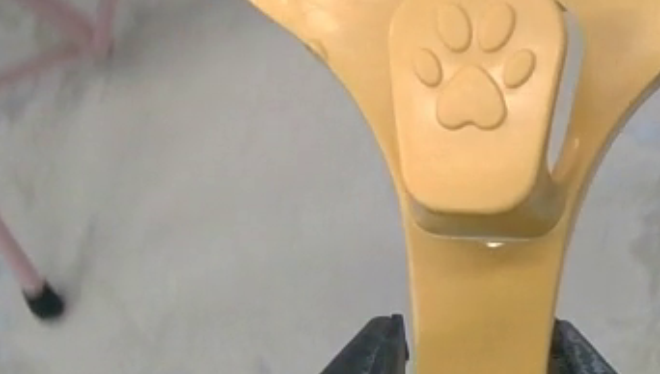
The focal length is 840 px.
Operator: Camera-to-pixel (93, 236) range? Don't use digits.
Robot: sixty-two centimetres
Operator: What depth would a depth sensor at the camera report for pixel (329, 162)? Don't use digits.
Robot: fifty-six centimetres
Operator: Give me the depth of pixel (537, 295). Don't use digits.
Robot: eleven centimetres
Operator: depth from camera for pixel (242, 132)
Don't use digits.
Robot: sixty centimetres
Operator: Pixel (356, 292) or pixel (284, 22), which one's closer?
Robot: pixel (284, 22)
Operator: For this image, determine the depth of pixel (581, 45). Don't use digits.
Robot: ten centimetres
